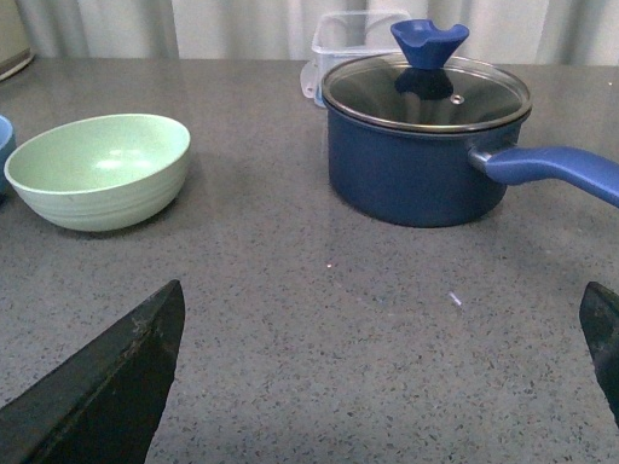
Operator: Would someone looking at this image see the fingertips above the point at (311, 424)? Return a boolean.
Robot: true
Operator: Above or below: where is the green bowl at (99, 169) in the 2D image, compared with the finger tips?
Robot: above
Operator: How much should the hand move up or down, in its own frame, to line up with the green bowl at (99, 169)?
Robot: 135 mm down
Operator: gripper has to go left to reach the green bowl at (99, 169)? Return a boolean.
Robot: true
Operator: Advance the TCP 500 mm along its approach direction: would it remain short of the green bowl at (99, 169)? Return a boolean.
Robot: false
